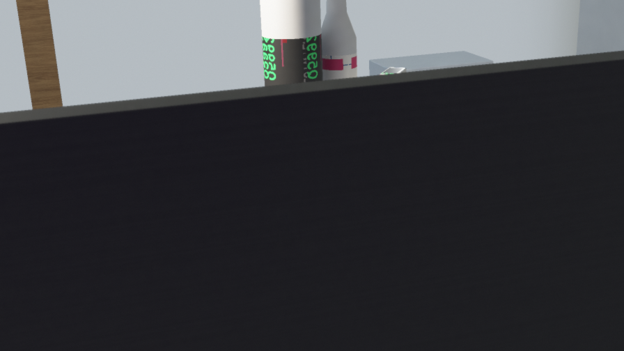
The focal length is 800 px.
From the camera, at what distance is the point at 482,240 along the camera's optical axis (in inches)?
16.21

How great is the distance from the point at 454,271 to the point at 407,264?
0.028 m

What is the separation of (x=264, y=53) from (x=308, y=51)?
68 mm

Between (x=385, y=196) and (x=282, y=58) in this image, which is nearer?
(x=385, y=196)

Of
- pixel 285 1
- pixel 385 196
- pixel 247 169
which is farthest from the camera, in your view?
pixel 285 1

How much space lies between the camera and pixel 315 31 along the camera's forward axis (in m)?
1.160

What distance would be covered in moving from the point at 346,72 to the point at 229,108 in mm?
899

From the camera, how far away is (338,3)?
1215 mm

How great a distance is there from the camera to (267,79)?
3.892 ft

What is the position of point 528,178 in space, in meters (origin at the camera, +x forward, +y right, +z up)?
(0.408, 0.111, -0.002)

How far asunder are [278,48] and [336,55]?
0.113 metres

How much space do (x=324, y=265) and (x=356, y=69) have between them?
890mm

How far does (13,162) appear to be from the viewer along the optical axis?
331mm

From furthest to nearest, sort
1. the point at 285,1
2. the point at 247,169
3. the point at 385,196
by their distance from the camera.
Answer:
the point at 285,1 > the point at 385,196 > the point at 247,169

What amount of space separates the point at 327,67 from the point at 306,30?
10.3cm

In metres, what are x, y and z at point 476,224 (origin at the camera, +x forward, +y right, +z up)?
(0.407, 0.083, -0.025)

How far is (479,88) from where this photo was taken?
0.384 m

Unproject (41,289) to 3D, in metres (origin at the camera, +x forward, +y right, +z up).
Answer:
(0.351, -0.119, -0.050)

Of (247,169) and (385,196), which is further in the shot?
(385,196)

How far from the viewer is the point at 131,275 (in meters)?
0.362

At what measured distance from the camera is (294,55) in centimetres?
115.2

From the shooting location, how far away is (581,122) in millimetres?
407

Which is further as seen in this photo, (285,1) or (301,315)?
(285,1)
